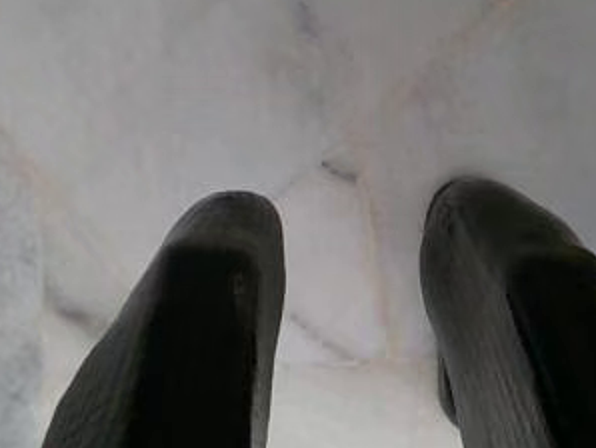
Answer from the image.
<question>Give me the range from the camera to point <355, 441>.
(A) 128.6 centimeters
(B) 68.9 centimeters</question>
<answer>B</answer>
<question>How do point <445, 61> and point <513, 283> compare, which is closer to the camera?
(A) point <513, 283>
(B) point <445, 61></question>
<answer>A</answer>
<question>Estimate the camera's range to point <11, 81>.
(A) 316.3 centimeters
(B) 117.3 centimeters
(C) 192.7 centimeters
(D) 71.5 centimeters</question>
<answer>D</answer>
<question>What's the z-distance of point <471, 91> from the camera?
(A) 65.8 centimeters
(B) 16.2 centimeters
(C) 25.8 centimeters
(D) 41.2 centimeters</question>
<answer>A</answer>
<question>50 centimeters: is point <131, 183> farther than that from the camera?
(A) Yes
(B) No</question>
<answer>A</answer>
